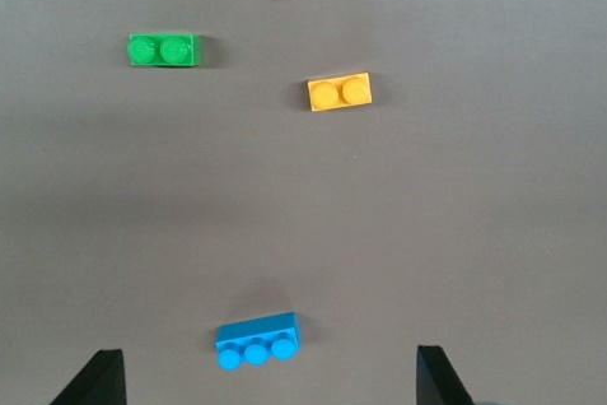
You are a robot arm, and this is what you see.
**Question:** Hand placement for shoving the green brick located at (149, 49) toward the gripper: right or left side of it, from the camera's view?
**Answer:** Left.

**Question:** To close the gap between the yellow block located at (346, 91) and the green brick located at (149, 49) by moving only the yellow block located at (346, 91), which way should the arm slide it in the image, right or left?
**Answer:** Left.

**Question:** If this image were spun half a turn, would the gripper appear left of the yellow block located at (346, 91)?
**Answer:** No.

